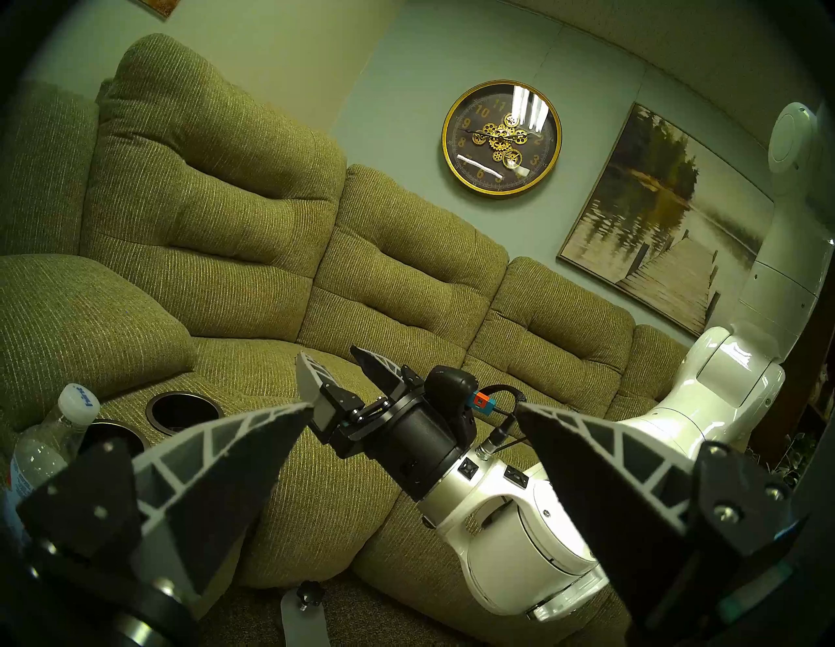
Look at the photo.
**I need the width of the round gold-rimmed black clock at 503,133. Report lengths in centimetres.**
Approximately 59.7 centimetres

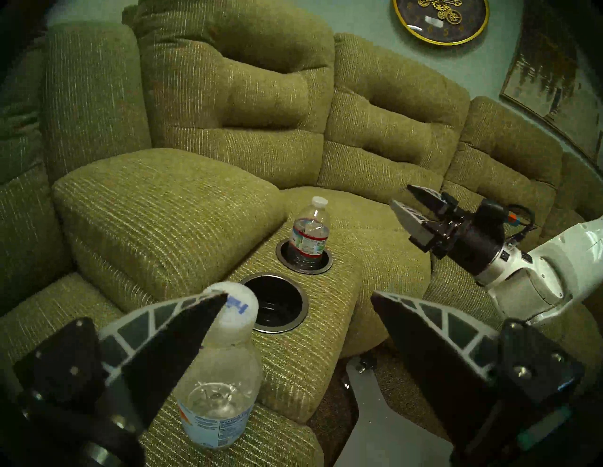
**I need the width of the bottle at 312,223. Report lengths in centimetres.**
Approximately 6.1 centimetres

